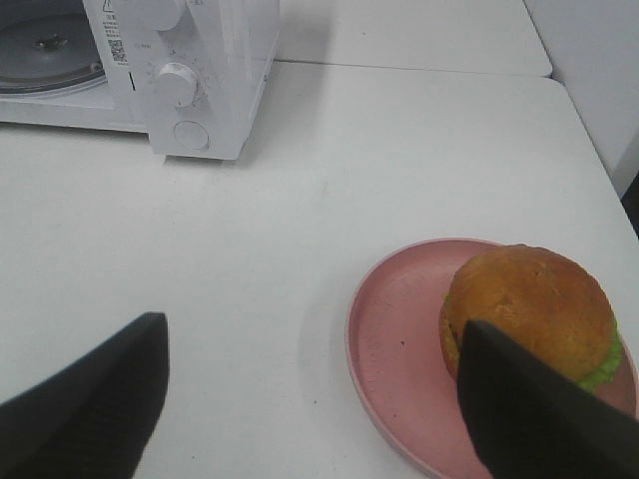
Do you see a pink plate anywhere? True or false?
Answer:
True.
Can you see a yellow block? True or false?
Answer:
False.
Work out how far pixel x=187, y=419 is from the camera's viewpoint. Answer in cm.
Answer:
35.6
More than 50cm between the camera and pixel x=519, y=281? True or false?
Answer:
False.
